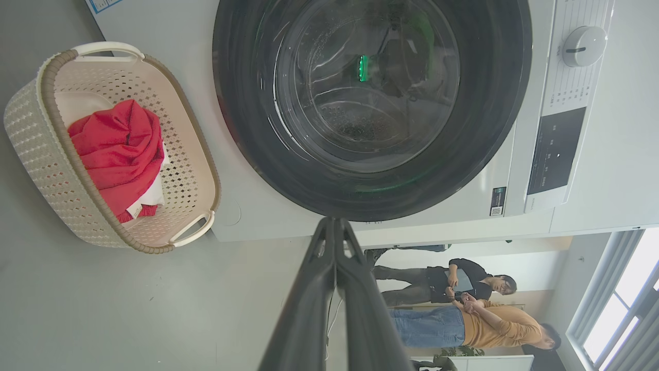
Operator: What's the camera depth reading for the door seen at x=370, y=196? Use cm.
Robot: About 47.0 cm.
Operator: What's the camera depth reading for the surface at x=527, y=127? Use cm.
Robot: About 40.2 cm.
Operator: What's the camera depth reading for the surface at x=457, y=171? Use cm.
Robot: About 41.7 cm.
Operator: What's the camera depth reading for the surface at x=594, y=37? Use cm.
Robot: About 32.2 cm.
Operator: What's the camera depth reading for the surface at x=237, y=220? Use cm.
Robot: About 57.7 cm.
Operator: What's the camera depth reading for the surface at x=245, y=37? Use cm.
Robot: About 35.5 cm.
